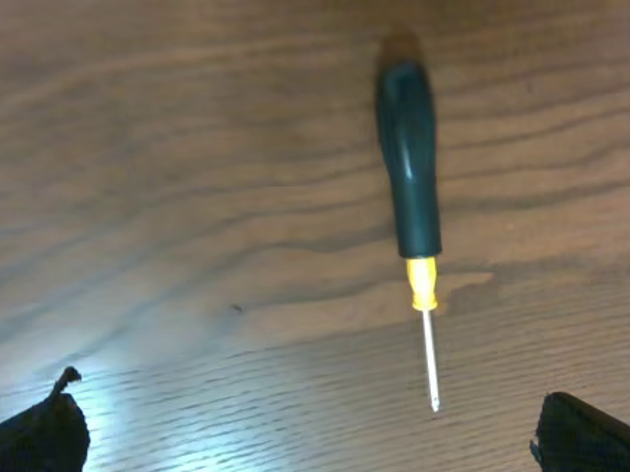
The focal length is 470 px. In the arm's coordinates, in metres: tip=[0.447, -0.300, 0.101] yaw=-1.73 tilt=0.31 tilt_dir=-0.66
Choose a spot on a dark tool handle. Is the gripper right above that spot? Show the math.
Dark tool handle: at (403, 89)
Where the gripper would land: (268, 302)
Offset right in the image ≈ 0.049 m
Offset up in the image ≈ 0.085 m
Image right, in the arm's axes = (cos(yaw), sin(yaw)) = (cos(-1.73), sin(-1.73)) = (-0.159, -0.987)
Image up, in the arm's axes = (-sin(yaw), cos(yaw)) = (0.987, -0.159)
Move = offset right × image right + offset up × image up = 0.049 × (-0.159, -0.987) + 0.085 × (0.987, -0.159) = (0.076, -0.062) m
New position = tip + move = (0.447, -0.300) + (0.076, -0.062) = (0.523, -0.362) m
Distance to move = √(0.076² + (-0.062)²) = 0.098 m
Lined up (within 0.02 m)? 0.098 ≥ 0.02, so no
